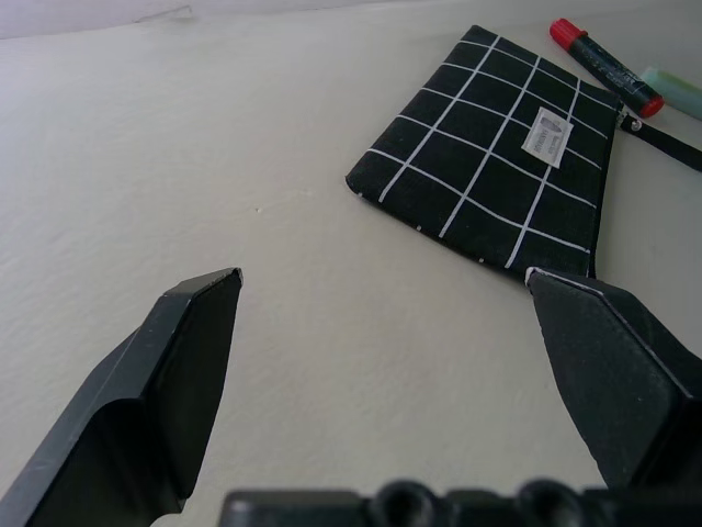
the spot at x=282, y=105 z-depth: 9.4 inches.
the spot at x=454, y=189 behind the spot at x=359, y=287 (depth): 1.7 inches.
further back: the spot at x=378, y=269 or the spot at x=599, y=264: The spot at x=599, y=264.
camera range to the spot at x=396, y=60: 11.1 inches.
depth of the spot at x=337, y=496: 2.0 inches.
